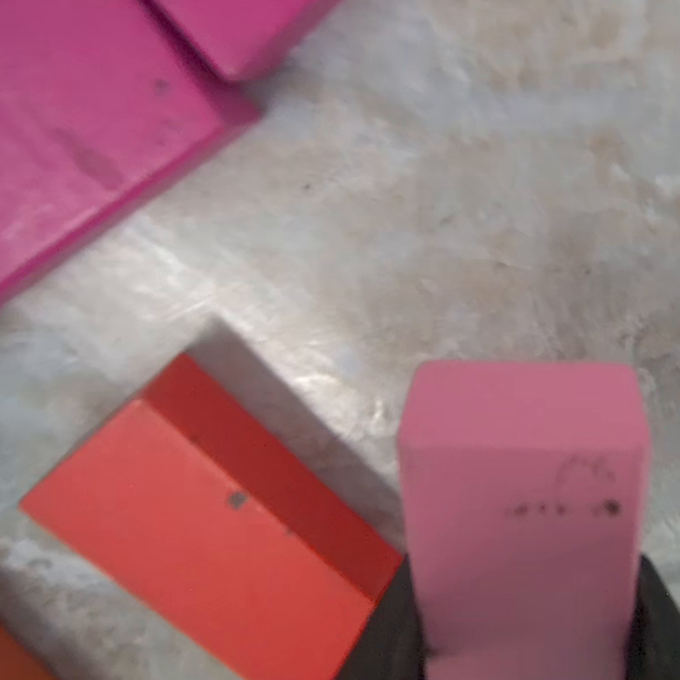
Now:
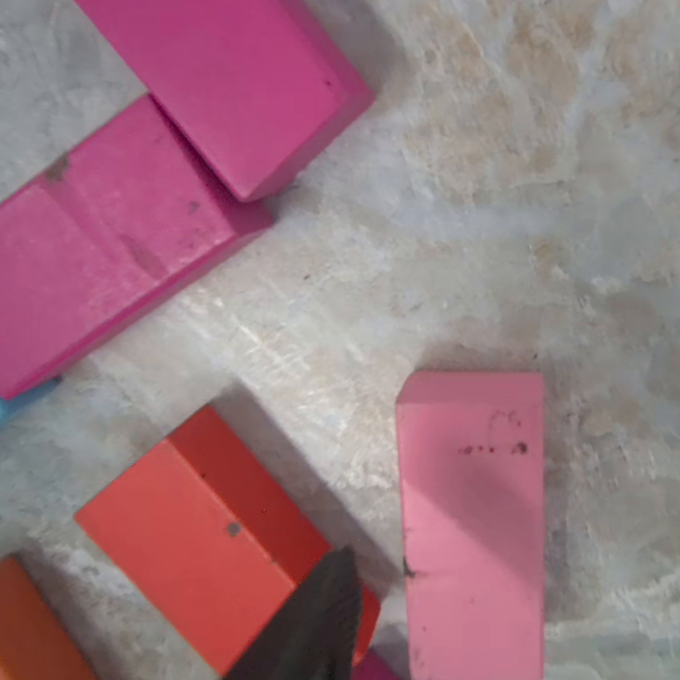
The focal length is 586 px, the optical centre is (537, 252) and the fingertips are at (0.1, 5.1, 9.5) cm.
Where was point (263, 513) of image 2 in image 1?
[268, 477]
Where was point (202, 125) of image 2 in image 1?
out of view
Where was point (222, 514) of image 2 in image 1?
[220, 483]
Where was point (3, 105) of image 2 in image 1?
out of view
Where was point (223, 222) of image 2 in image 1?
[205, 108]
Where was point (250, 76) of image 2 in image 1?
out of view
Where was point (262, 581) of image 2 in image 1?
[275, 554]
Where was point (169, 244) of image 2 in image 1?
[127, 141]
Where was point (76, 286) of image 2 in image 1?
out of view
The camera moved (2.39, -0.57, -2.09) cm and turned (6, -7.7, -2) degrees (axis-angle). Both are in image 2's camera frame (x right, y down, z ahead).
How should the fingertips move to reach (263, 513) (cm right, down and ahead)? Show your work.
In image 1: (268, 477)
Lens distortion: small
Corrected for the turn = (268, 477) rotated by (-6, 7.7, 2) degrees = (340, 528)
Shift in x = 340 - 263 = 77 px
Pixels from centre = 340 - 537 = -197 px
Depth = (focal length × move right - pixels from centre × move ahead) / shift = (586 × 2.39 - (-197) × (-2.09)) / 77 = (1400.54 - 411.73) / 77 = 988.81 / 77 = 12.8 cm
Right of the camera ≈ -6.0 cm
Down from the camera ≈ 5.3 cm
Offset = (right, down, depth) - fingertips = (-6.0, 5.3, 12.8) - (0.1, 5.1, 9.5) = (-6.1, 0.2, 3.3) cm
Would the fingertips close on that exact spot? no
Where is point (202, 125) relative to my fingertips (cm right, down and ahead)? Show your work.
In image 1: out of view, so can't triangulate
Depth by eye ≈ 10.4 cm
Right of the camera ≈ -5.9 cm
Down from the camera ≈ -2.1 cm
Offset = (right, down, depth) - fingertips = (-5.9, -2.1, 10.4) - (0.1, 5.1, 9.5) = (-6.0, -7.2, 0.9) cm
Would the fingertips close on that exact spot? no
